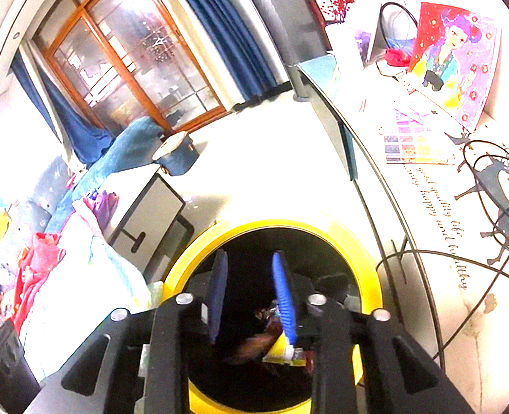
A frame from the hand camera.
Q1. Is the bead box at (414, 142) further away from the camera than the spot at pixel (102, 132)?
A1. No.

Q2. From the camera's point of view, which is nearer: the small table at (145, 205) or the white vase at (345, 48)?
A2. The white vase.

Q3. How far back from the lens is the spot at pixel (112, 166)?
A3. ~4.9 ft.

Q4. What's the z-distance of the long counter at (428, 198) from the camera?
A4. ~0.9 ft.

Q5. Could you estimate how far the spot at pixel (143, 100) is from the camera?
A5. ~6.6 ft.

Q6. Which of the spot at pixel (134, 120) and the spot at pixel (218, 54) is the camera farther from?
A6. The spot at pixel (134, 120).

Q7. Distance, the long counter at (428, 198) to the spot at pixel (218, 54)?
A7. ~6.1 ft.

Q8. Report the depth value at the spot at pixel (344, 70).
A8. ~2.1 ft.

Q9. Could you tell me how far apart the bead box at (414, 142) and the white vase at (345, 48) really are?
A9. ~1.7 ft.

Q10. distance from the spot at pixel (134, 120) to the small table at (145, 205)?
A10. ~6.7 ft.

